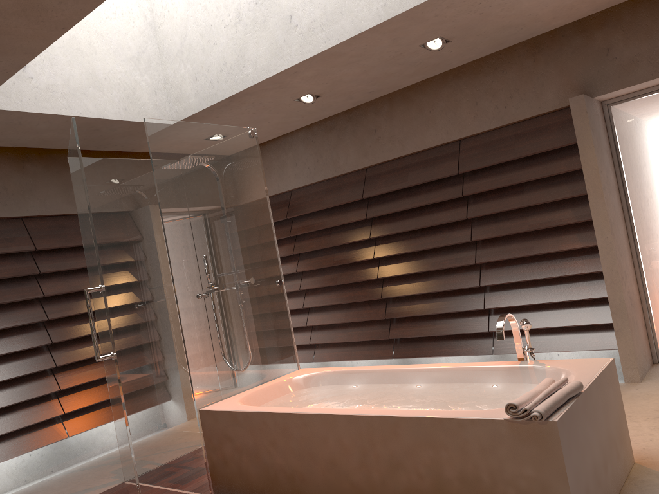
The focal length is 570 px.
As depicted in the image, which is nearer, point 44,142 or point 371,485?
point 371,485

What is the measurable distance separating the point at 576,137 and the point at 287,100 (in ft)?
7.07

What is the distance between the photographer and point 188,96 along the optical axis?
4.42 metres

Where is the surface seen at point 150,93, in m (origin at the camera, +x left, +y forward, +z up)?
(1.40, 4.46, 1.20)

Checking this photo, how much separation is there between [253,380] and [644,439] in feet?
7.24

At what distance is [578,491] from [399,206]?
330 cm

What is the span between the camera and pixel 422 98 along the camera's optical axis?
4.93 meters

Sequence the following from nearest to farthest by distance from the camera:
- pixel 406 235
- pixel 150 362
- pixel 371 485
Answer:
pixel 371 485
pixel 150 362
pixel 406 235

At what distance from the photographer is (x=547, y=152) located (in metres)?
4.35

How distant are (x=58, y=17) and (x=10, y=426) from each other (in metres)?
3.10

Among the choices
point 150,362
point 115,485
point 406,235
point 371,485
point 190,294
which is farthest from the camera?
point 406,235

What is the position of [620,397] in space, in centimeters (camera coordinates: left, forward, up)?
(-137, 268, -70)

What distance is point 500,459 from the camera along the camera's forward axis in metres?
2.14

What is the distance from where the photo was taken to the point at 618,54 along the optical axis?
397 centimetres

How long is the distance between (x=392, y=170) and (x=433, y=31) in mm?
1748

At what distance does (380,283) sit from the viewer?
5.37 meters

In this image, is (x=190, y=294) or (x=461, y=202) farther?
(x=461, y=202)

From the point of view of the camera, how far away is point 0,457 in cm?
415

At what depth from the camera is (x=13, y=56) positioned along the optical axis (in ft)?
9.46

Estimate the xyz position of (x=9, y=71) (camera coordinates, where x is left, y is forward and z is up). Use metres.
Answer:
(1.71, 3.05, 0.94)

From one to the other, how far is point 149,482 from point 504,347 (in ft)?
9.30

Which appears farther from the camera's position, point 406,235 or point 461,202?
point 406,235

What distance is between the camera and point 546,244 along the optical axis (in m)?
4.35
